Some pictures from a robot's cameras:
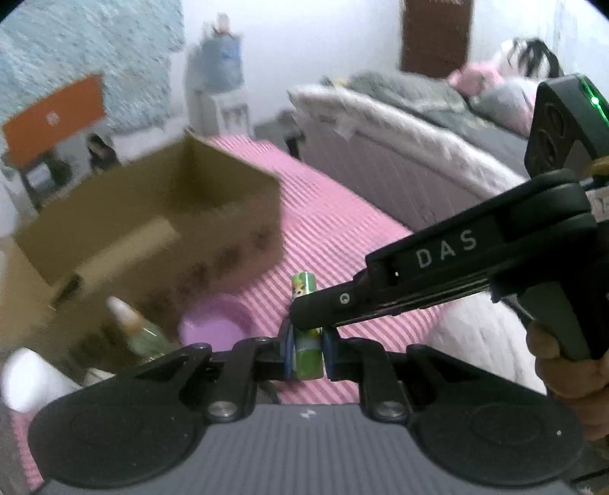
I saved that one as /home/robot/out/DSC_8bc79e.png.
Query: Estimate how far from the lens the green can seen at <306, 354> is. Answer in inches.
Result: approximately 5.2 in
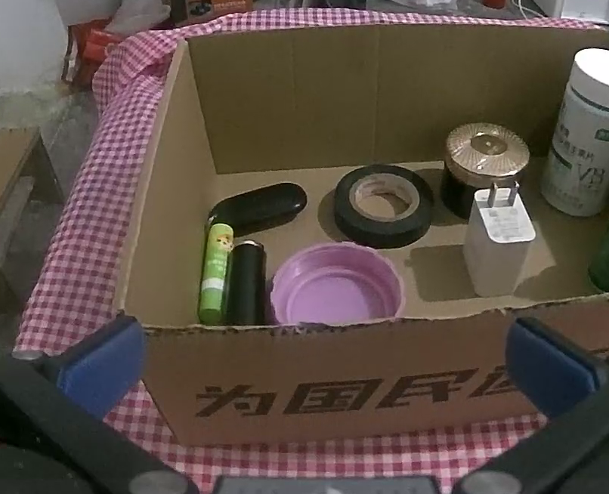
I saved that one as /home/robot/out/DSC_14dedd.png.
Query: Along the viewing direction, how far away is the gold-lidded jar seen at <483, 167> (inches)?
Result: approximately 13.8 in
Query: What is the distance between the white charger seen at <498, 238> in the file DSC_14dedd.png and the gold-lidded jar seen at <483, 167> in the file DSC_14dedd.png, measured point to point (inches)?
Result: approximately 2.7 in
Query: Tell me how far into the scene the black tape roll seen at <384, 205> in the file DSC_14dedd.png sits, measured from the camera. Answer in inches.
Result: approximately 15.1 in
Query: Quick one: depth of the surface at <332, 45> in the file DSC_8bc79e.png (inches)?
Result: approximately 77.5 in
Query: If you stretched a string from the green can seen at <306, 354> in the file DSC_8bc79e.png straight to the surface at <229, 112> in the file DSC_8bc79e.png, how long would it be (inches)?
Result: approximately 73.8 in
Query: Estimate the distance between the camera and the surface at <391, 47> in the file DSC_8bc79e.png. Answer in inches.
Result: approximately 92.8 in
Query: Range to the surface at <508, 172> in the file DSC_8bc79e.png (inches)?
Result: approximately 17.2 in
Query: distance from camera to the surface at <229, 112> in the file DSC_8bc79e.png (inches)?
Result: approximately 64.2 in
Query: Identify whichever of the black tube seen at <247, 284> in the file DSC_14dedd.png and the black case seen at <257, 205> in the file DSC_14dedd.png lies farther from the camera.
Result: the black case
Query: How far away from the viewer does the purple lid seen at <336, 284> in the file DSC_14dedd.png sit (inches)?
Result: approximately 13.3 in
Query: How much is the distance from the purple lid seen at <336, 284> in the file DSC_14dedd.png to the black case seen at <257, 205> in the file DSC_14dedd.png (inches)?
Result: approximately 3.3 in
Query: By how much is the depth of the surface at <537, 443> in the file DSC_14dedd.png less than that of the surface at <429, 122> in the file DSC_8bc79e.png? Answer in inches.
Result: 20.2 in
